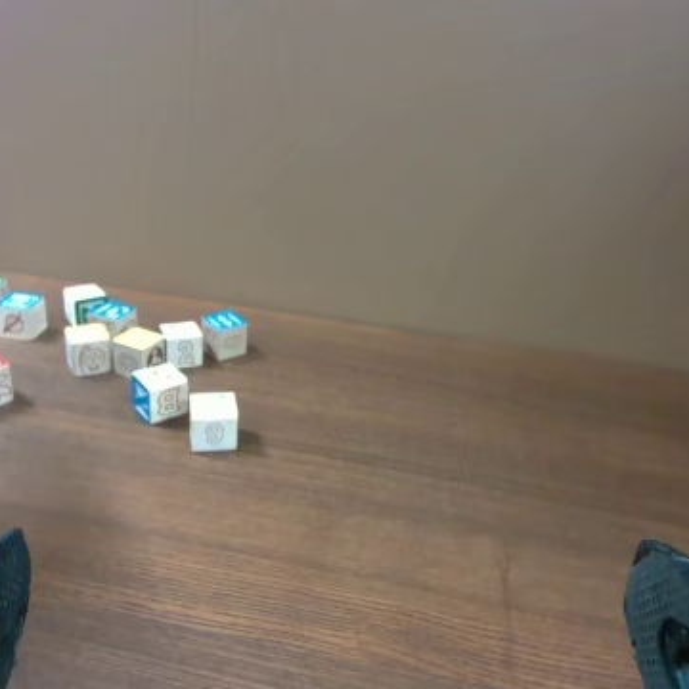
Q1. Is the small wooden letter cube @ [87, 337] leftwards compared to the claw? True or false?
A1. True.

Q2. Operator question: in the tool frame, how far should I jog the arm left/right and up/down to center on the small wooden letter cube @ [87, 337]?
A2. Left by 19 cm; down by 13 cm.

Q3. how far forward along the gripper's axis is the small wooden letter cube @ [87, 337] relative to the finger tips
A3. 37 cm.

